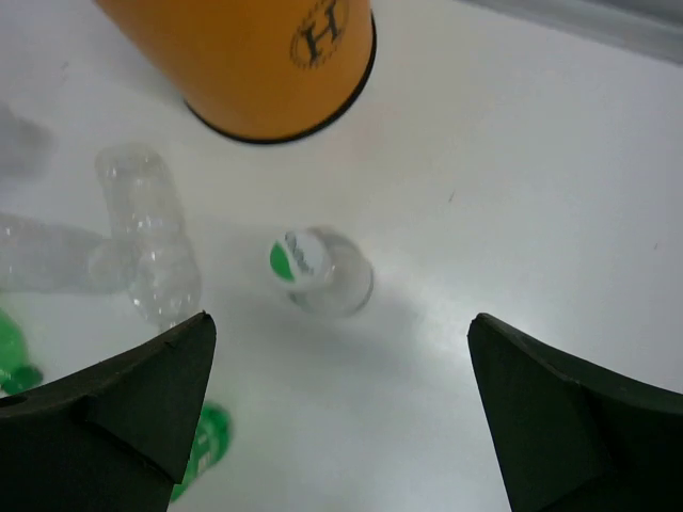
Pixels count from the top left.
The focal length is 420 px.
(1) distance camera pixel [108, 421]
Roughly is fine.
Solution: About 3 inches.
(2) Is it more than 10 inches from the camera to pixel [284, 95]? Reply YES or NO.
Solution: YES
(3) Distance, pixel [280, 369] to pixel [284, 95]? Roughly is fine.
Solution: Looks like 10 inches.
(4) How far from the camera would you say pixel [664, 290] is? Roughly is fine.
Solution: Maybe 16 inches.
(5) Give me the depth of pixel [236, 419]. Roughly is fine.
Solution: Roughly 17 inches from the viewpoint.
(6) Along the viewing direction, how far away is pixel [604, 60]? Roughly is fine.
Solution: Roughly 17 inches from the viewpoint.
